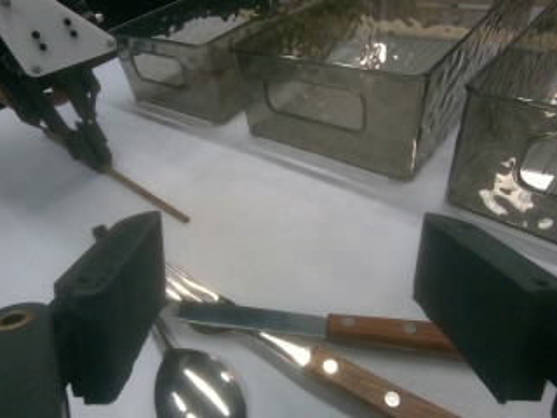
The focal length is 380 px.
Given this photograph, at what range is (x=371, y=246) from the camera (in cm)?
22.8

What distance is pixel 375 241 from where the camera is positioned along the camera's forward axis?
0.231 metres

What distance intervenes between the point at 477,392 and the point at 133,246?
0.159 meters

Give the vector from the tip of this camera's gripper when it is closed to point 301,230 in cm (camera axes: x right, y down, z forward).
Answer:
(1.3, 0.5, 13.2)

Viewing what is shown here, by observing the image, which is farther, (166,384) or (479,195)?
(479,195)

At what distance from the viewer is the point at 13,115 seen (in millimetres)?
439

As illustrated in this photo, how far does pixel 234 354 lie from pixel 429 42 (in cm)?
40.6

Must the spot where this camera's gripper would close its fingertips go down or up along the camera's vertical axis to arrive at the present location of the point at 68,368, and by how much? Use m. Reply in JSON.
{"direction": "down", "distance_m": 0.019}

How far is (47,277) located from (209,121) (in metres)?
0.200

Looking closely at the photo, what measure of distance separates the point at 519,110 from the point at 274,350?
0.161 meters

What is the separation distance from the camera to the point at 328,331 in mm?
177

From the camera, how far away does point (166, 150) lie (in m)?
0.338

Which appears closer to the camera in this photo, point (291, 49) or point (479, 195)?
point (479, 195)

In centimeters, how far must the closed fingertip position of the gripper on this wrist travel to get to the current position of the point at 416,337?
9.6

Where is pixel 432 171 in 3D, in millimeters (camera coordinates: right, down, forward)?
(107, -26, 271)

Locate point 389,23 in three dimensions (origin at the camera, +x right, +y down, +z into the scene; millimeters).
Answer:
(132, -224, 463)

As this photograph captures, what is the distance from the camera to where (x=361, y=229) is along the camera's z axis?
239 mm

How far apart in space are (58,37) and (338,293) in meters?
0.245

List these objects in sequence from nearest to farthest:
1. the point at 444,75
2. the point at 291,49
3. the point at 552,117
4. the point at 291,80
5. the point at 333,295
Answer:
the point at 552,117 < the point at 333,295 < the point at 444,75 < the point at 291,80 < the point at 291,49

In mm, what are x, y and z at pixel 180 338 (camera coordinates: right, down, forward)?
(-52, 69, 197)

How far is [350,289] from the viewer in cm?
20.8

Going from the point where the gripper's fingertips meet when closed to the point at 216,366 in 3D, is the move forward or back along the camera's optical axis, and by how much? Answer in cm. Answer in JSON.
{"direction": "forward", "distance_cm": 6.9}

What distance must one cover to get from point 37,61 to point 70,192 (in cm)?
10.9

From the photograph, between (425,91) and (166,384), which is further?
(425,91)

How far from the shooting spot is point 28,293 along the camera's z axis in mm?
233

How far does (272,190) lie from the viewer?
0.278 m

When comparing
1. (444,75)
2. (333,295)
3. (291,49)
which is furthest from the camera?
(291,49)
